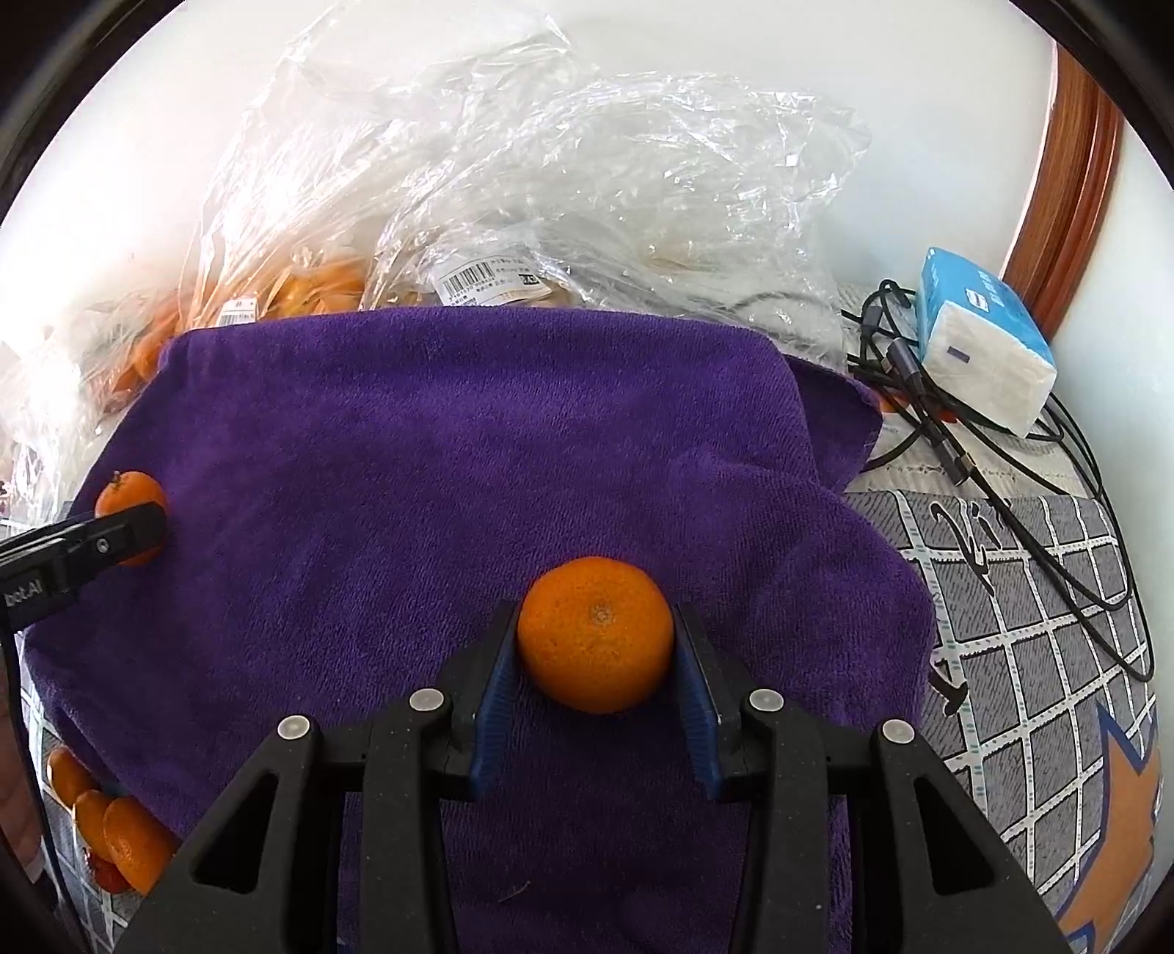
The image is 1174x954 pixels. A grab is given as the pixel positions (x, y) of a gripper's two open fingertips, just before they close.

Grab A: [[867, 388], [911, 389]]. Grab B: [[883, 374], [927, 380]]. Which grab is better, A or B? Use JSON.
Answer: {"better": "B", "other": "finger_hits_object"}

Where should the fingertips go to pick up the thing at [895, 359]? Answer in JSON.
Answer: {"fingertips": [[885, 374], [925, 375]]}

